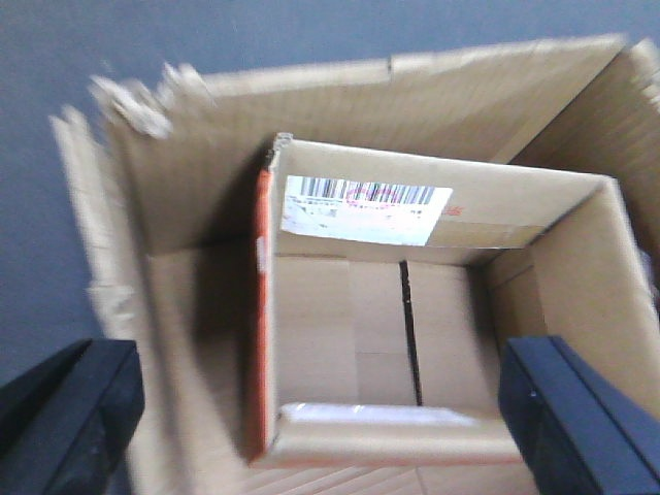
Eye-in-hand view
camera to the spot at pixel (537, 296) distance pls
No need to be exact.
Depth: 37 centimetres.
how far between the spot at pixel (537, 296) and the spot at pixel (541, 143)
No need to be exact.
My estimate is 11 centimetres.
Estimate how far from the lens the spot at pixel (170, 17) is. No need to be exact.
It's about 47 centimetres away.
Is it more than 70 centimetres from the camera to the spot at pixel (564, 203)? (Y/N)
N
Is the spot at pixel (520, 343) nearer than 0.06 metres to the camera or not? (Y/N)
N
